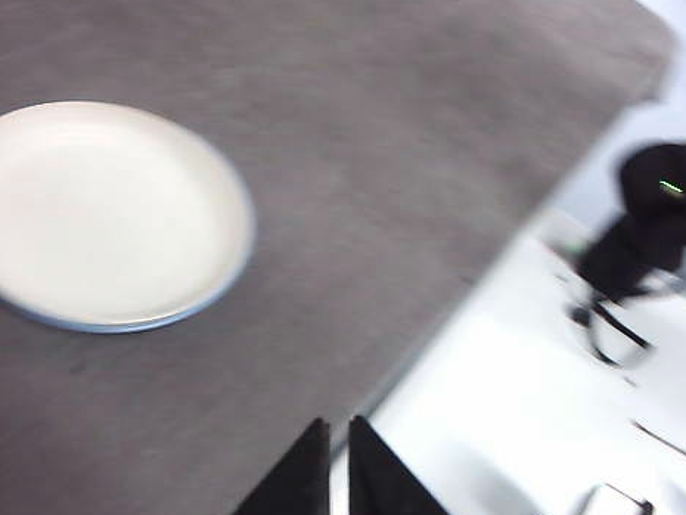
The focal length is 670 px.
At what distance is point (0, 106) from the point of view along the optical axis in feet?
1.76

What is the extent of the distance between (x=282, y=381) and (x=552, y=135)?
43.3 centimetres

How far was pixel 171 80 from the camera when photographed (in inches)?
23.88

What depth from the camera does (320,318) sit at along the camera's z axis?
51.2cm

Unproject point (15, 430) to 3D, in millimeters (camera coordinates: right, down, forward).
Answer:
(-198, 104, 403)

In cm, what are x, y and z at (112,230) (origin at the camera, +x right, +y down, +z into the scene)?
(-17.1, -2.0, 49.9)

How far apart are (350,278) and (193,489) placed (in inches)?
8.09

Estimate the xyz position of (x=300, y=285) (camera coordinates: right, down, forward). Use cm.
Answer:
(-3.4, 2.2, 52.3)

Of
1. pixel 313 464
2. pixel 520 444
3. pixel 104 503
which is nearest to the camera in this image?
pixel 313 464

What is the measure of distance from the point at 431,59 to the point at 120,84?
1.103 feet

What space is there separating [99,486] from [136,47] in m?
0.40

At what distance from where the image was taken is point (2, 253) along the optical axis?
1.513 feet

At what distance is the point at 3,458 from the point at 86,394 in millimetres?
58

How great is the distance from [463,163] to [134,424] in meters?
0.40

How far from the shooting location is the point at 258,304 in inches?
19.77

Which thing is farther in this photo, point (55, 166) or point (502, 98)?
point (502, 98)

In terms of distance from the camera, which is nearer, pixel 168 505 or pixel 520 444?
pixel 168 505

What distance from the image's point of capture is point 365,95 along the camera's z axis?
67.4cm

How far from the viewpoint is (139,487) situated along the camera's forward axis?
40.6cm

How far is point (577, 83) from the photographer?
2.627 ft

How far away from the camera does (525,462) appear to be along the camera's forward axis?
1.605ft

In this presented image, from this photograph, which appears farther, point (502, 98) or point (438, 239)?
point (502, 98)

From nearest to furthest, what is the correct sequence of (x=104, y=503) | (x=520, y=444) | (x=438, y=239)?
1. (x=104, y=503)
2. (x=520, y=444)
3. (x=438, y=239)
